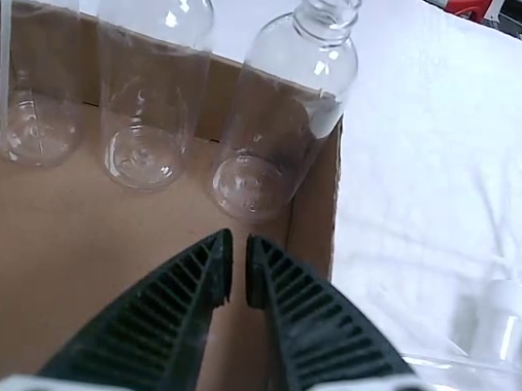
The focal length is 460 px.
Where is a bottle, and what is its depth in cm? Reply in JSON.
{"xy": [298, 75], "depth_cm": 16.3}
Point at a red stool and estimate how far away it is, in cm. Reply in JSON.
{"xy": [472, 0], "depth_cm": 141.2}
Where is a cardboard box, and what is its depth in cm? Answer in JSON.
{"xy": [30, 248], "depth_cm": 19.9}
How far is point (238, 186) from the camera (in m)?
0.221
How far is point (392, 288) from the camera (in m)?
0.242
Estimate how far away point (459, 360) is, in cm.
22.4
